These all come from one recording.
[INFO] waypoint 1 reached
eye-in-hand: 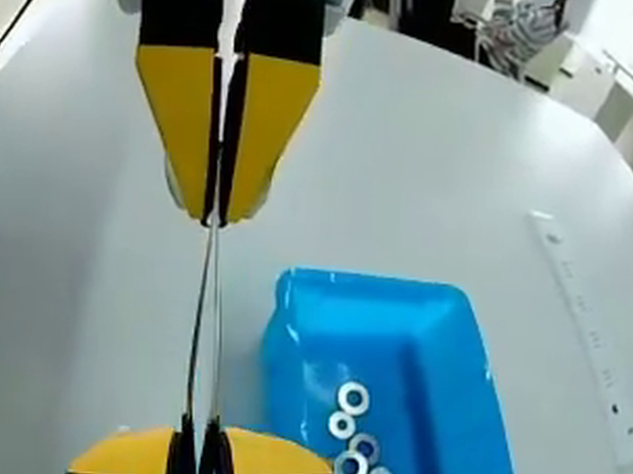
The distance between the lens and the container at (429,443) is 23.9 centimeters.
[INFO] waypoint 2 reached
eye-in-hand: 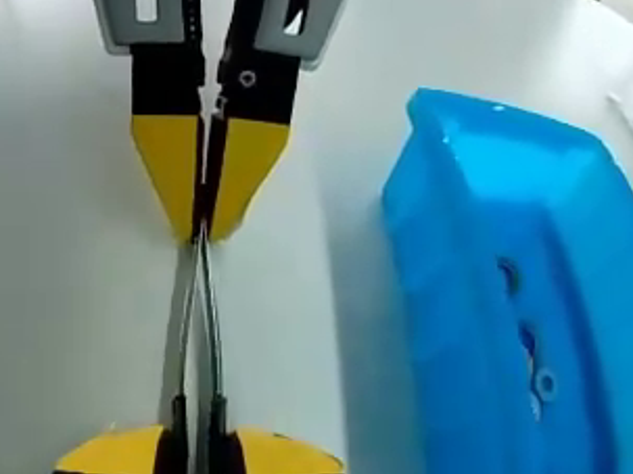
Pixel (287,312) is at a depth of 15.0 centimeters.
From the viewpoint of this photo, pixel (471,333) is 12.2 centimeters away.
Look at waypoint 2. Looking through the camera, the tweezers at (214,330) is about 13.8 centimeters away.
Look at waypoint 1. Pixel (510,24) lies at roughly 179.6 centimeters from the camera.
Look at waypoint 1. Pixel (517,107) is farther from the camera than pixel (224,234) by 43.4 centimeters.
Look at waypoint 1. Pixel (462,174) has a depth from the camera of 46.7 centimeters.
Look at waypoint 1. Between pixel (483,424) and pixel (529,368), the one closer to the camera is pixel (483,424).
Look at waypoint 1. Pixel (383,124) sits 47.5 centimeters from the camera.
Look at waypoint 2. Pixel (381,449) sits 13.3 centimeters from the camera.
